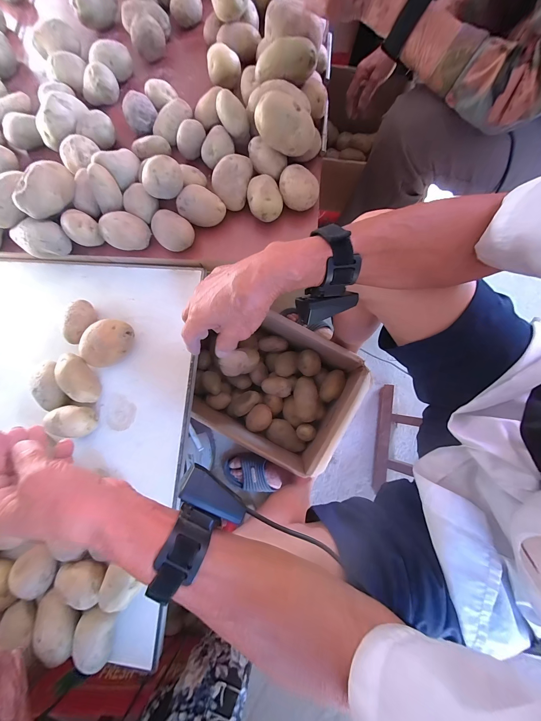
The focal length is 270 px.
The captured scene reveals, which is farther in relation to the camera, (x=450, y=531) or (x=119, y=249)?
(x=119, y=249)

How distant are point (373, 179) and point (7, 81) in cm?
70.6

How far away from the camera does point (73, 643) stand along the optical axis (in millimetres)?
348

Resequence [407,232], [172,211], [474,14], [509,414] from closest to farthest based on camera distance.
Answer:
[407,232], [509,414], [172,211], [474,14]

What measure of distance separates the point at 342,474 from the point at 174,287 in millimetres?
667

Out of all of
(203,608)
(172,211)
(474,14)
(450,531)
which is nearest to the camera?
(203,608)

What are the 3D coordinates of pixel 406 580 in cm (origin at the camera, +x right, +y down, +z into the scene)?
(15.4, 24.8, 30.2)

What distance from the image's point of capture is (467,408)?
1.200ft

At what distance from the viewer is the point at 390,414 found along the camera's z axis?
2.496 feet

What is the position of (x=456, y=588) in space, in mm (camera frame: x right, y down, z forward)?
(216, 266, 312)

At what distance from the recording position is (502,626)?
299 mm

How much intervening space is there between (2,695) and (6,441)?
0.918 feet

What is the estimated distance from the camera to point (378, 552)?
321 millimetres

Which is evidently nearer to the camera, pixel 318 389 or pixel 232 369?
pixel 232 369

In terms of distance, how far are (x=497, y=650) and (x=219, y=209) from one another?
0.672 meters

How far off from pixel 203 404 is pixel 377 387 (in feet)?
1.641

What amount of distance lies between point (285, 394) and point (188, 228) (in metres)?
0.414

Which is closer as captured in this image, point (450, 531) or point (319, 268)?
point (319, 268)

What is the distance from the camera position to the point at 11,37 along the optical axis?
55.5 centimetres

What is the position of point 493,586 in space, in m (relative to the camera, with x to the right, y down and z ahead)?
(0.251, 0.255, 0.303)

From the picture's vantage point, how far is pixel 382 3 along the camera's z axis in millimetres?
332

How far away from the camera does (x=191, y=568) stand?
22.1 cm

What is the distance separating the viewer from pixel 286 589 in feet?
0.772
